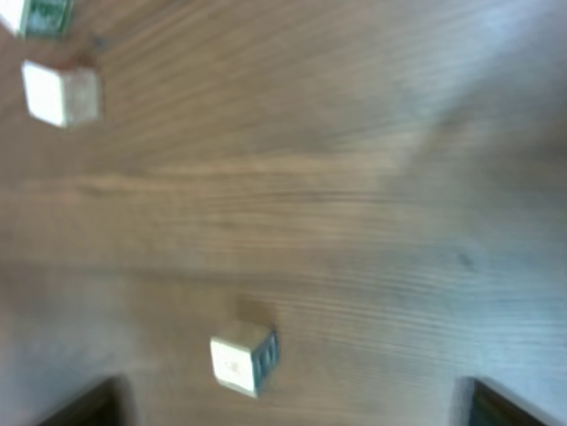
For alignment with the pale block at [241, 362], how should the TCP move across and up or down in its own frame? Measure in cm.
It's 3.1 cm left and 11.1 cm down in the gripper's frame.
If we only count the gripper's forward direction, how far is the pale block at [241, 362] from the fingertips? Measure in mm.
142 mm or so.
